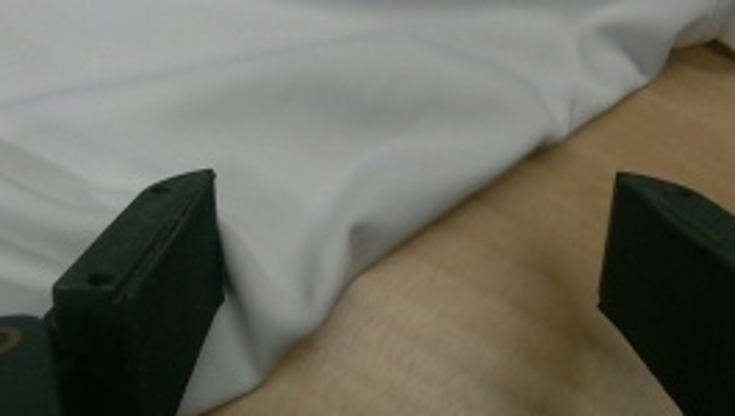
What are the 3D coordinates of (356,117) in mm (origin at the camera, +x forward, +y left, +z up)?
(137, 3, 21)

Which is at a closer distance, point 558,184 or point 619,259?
point 619,259

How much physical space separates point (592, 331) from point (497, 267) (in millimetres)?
25

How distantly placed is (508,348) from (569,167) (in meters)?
0.048

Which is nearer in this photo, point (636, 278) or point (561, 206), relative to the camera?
point (636, 278)

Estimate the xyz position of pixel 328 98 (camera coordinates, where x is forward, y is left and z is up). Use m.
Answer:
(0.135, 0.009, 0.025)

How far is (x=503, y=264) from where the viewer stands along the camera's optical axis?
0.145 meters

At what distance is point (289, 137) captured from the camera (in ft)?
0.443

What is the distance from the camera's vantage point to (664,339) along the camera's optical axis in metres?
0.086

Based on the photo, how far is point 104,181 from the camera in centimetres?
12.5

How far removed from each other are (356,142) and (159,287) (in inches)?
2.74

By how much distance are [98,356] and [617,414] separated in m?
0.111

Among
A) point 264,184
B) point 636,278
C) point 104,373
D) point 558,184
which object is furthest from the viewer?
point 558,184

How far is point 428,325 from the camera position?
5.47 inches

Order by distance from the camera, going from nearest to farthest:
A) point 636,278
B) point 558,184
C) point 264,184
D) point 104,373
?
point 104,373, point 636,278, point 264,184, point 558,184

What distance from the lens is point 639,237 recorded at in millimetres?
91

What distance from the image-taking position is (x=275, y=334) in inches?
4.14

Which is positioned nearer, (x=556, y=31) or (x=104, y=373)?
(x=104, y=373)

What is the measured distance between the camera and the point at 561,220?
0.143 meters

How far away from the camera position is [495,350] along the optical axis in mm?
138

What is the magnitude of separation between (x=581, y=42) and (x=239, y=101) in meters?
0.091

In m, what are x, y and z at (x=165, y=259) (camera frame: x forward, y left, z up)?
(0.077, 0.026, -0.006)

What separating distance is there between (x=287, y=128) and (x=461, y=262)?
0.161ft
